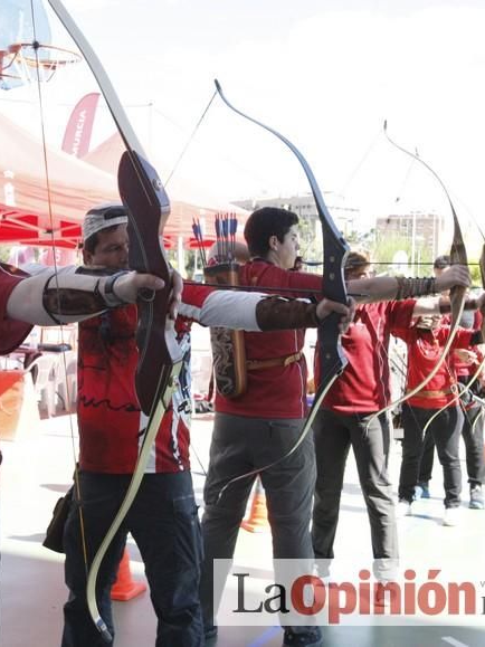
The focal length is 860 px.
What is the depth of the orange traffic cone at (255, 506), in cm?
487.5
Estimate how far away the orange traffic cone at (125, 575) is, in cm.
363.3
